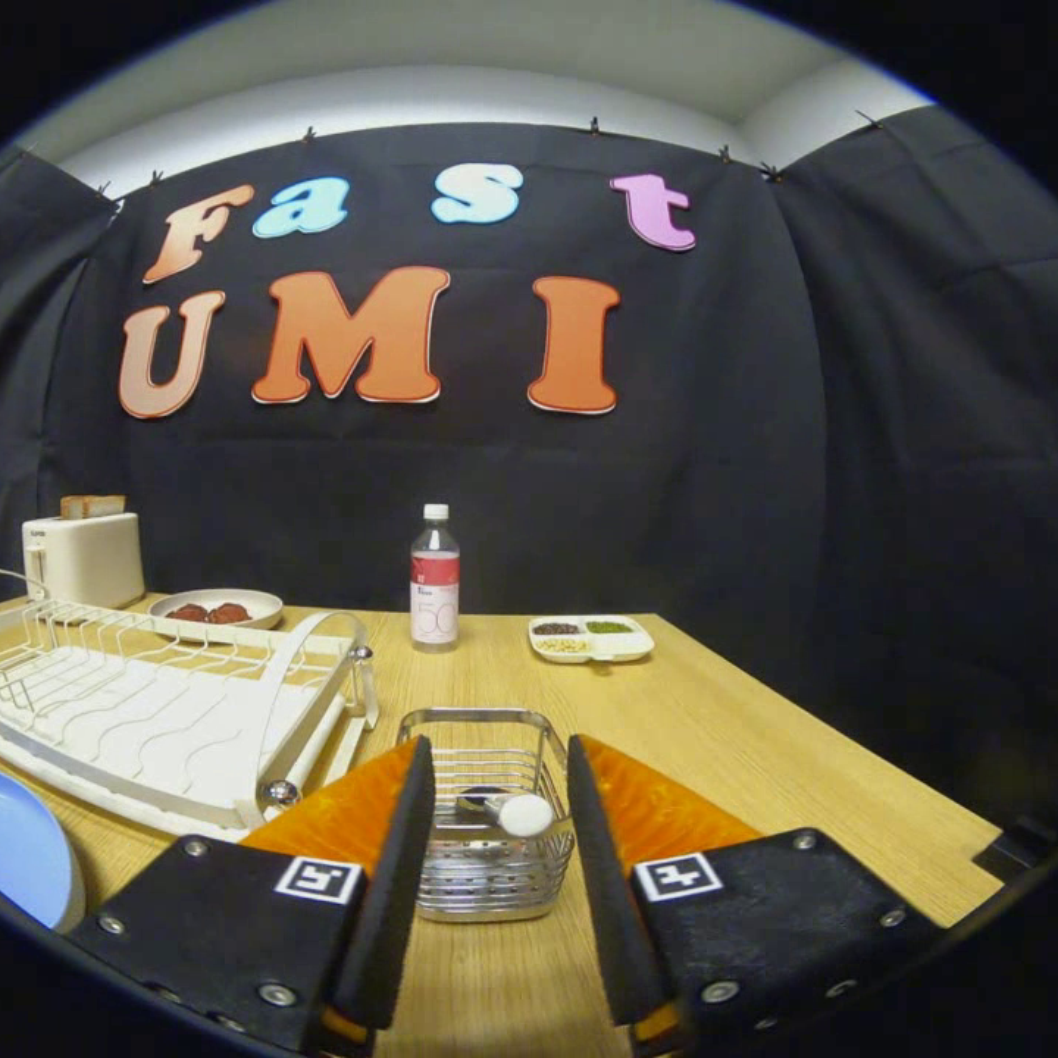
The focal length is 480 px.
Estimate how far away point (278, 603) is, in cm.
63.3
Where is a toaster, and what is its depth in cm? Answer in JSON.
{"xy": [84, 556], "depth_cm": 47.5}
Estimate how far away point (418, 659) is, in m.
0.523
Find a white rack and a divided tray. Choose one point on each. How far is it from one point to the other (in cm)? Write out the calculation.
White rack: pixel (131, 706), depth: about 29.9 cm
Divided tray: pixel (591, 638), depth: about 55.4 cm
Difference across the image: about 42.3 cm
Depth difference = 55.4 - 29.9 = 25.5 cm
Total distance = sqrt(difference across the image^2 + depth difference^2) = sqrt(42.3^2 + 25.5^2) = 49.4 cm
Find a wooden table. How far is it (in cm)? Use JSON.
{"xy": [748, 750], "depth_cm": 31.5}
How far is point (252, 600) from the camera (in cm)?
65.6
